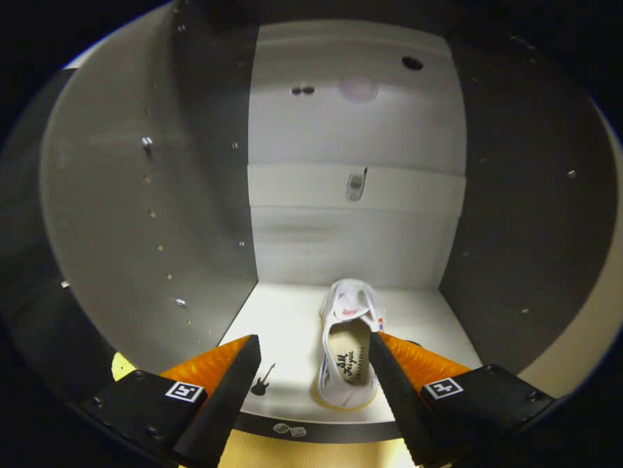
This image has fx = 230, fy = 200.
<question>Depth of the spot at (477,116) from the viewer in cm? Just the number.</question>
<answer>21.7</answer>
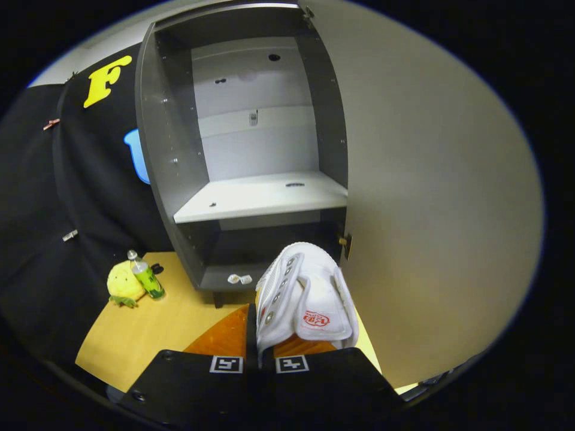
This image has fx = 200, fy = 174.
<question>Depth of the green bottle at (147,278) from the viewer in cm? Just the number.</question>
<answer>42.8</answer>
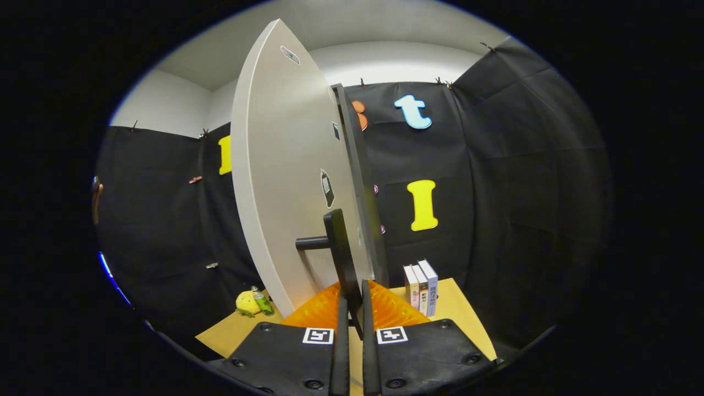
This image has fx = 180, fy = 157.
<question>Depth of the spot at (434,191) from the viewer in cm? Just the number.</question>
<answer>91.3</answer>
